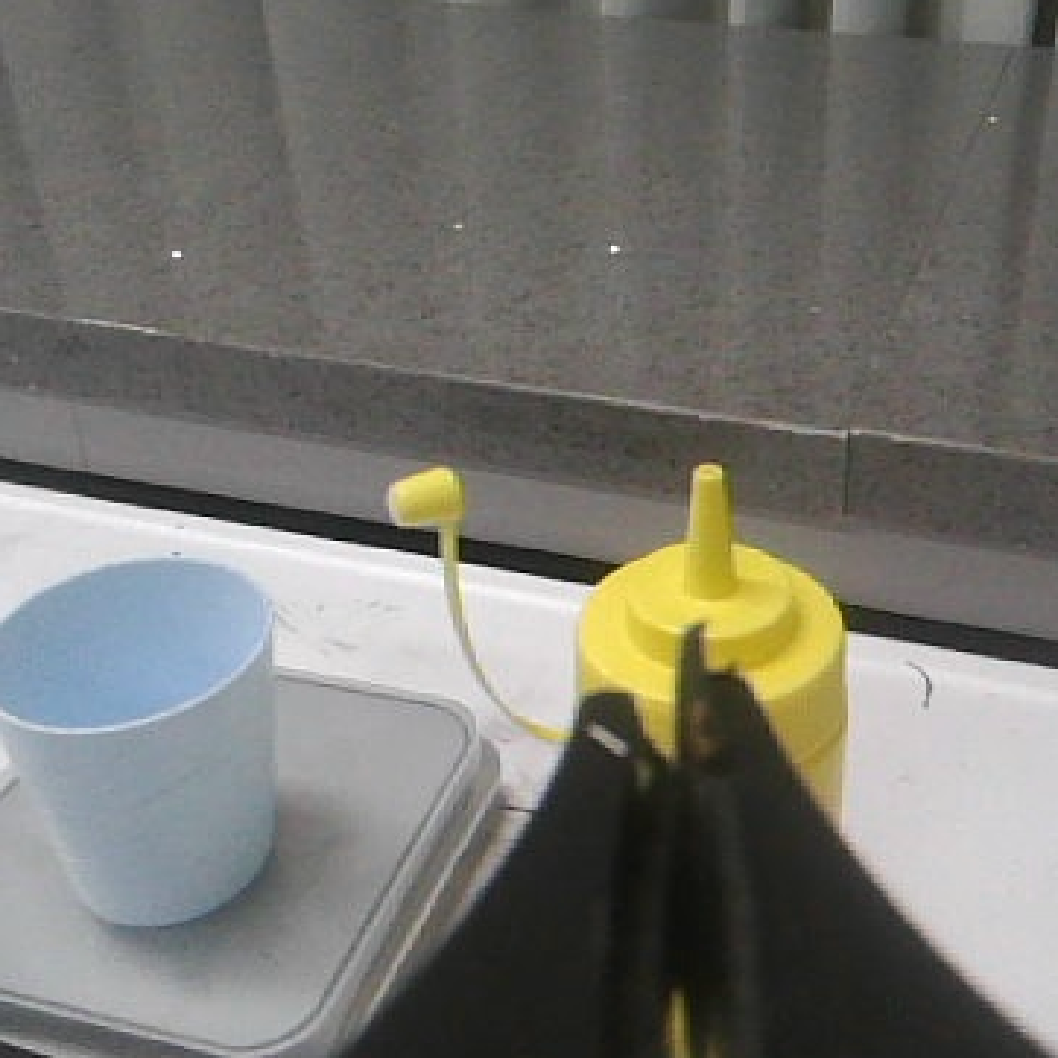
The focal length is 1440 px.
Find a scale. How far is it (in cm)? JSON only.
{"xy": [4, 1012], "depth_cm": 39.2}
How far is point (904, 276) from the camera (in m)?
0.681
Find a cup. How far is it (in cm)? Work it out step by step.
Position in the image: (130, 682)
Endpoints: (123, 566), (134, 926)
Size in the image = sqrt((134 - 123)^2 + (926 - 566)^2) = 360 px
Physical size ≈ 9.9 cm
Depth = focal length * physical size / size in the image = 1440 * 9.9 / 360 = 39.6 cm
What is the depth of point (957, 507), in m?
0.545
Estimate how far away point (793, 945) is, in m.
0.077
